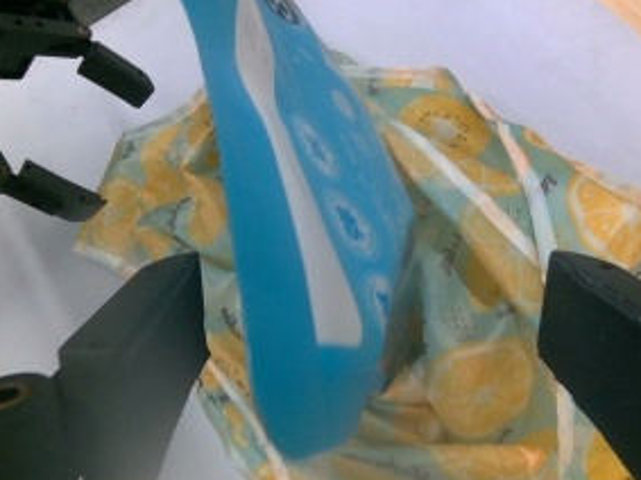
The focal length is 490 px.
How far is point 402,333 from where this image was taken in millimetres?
203

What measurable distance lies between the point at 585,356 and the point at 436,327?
0.12 meters

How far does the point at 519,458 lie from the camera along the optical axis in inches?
7.41

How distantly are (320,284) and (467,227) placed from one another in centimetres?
11.6

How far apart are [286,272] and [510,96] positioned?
0.991ft

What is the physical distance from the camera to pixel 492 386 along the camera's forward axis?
198 mm

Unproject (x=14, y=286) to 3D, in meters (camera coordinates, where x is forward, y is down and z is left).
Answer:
(0.362, 0.034, 0.224)

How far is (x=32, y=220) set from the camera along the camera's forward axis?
378 mm

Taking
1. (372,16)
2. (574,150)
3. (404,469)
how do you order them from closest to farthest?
1. (404,469)
2. (574,150)
3. (372,16)

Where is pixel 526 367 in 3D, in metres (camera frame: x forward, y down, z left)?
(0.192, 0.051, -0.082)

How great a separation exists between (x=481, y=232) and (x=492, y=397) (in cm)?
6.8

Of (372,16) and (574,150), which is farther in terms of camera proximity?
(372,16)

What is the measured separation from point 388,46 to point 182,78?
16.5 cm

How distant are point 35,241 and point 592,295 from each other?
0.39 metres

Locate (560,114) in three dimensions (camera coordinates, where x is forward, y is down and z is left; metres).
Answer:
(0.327, -0.084, -0.161)

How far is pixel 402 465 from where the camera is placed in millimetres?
184

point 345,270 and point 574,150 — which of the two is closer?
point 345,270

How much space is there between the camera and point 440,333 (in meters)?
0.20

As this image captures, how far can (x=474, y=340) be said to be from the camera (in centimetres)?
19.7

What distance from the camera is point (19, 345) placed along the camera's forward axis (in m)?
0.34

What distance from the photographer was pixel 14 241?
0.38m

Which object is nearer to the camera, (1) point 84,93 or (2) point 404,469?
(2) point 404,469

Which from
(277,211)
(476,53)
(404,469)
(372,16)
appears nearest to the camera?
(277,211)
